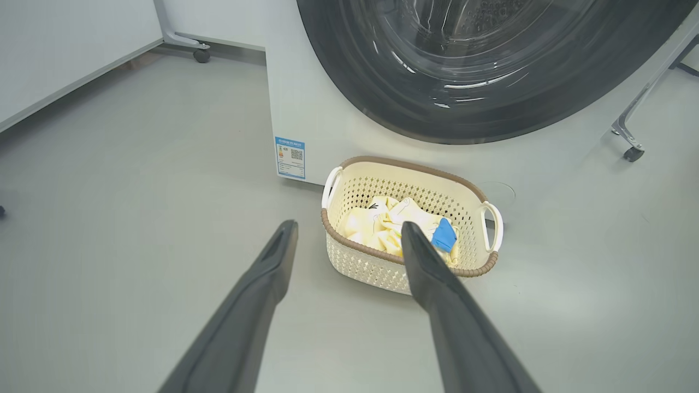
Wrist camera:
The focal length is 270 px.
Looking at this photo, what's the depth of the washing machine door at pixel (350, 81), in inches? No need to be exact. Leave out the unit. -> 17
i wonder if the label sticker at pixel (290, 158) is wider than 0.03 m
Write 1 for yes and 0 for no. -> 1
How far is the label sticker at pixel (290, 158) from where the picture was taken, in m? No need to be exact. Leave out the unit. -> 0.60
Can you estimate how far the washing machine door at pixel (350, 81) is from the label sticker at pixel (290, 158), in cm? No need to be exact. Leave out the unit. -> 24
